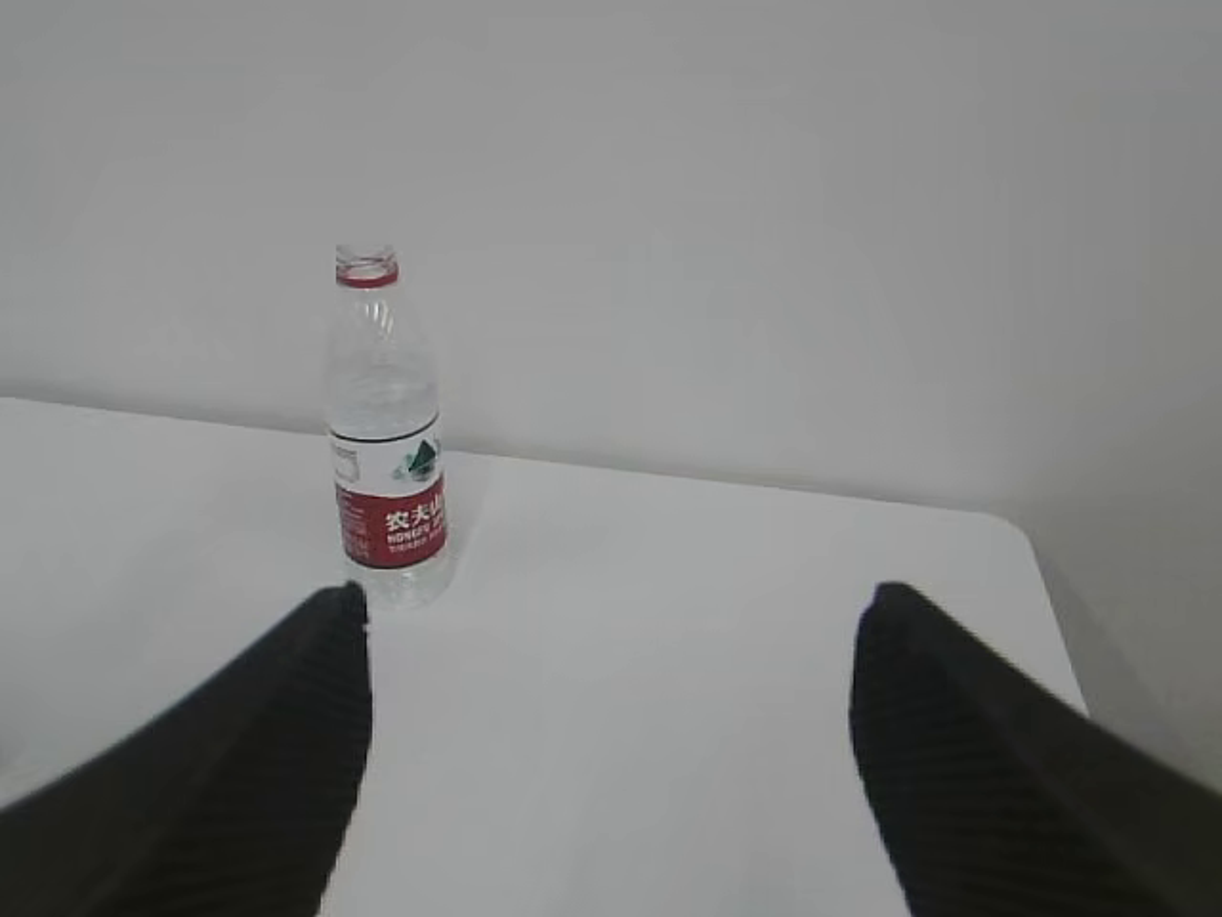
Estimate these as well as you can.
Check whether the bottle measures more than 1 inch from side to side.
yes

